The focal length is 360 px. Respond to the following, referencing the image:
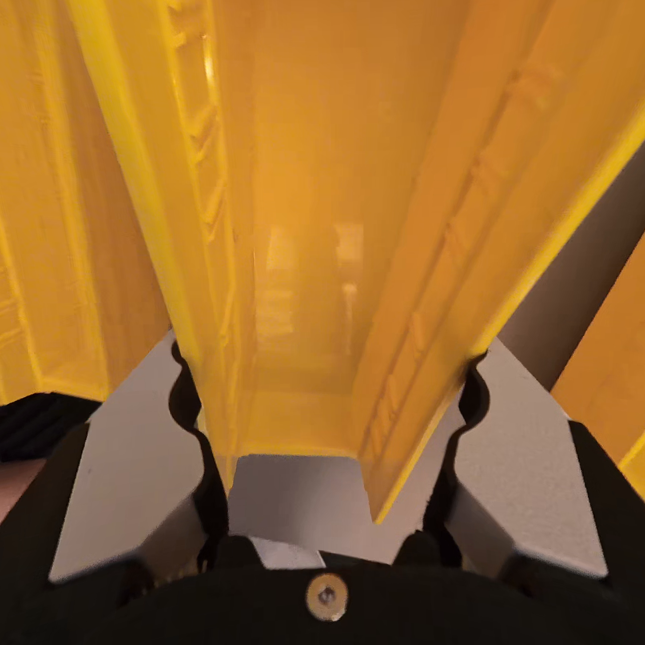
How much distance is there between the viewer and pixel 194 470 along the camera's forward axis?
0.235 feet

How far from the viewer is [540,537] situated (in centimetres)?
5.7

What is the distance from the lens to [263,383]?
0.26m

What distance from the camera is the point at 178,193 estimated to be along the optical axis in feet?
0.32

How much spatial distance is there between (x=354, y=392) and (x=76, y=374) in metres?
0.23

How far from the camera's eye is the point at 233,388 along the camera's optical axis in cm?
18.2

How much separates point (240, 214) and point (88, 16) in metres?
0.10

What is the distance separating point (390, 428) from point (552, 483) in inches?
4.53

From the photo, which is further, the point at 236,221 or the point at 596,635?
the point at 236,221

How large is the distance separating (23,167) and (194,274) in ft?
0.73

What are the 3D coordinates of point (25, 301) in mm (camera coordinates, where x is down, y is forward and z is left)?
(-13, 264, 211)

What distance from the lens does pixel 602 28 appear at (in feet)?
0.26

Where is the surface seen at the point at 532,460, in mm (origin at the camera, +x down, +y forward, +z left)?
(29, 71, -44)

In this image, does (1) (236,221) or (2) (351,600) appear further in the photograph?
(1) (236,221)

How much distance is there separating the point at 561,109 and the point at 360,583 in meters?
0.11

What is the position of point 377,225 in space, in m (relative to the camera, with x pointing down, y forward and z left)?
(-0.053, 0.204, -0.031)

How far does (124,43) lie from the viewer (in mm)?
72

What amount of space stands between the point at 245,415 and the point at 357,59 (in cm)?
19.6

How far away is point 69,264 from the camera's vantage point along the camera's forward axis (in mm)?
291

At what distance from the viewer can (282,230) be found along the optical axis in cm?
20.1

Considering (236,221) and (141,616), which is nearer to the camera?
(141,616)
